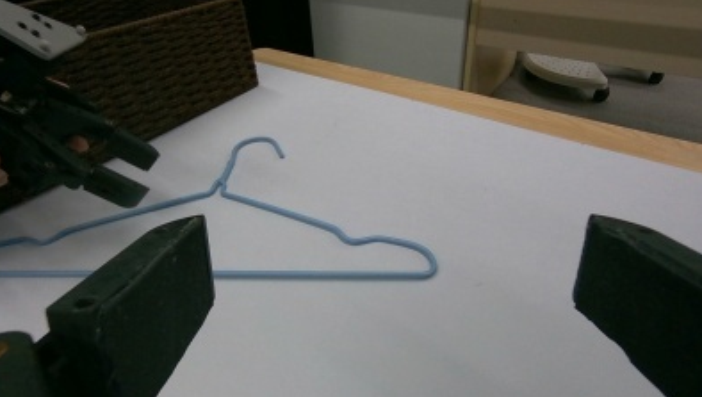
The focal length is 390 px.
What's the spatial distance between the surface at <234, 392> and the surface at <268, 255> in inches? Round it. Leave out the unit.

4

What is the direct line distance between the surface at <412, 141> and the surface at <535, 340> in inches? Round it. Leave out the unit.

9

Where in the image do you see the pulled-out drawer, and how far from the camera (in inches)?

not visible

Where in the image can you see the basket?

<148, 52>

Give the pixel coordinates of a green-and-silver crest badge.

can't see any green-and-silver crest badge

